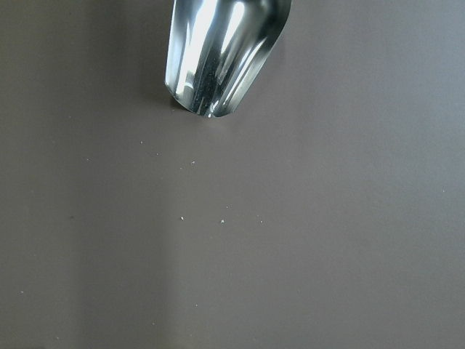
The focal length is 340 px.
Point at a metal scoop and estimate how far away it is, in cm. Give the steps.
Position in the image: (221, 39)
Edge pixels: (169, 49), (264, 60)
Span in pixels = √((264 - 169)² + (60 - 49)²) = 96 px
Actual span ≈ 8.3 cm
Depth = focal length · actual span / span in pixels = 340 · 8.3 / 96 = 29.4 cm
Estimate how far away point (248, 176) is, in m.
0.327
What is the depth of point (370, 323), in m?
0.338
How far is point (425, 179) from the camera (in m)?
0.332
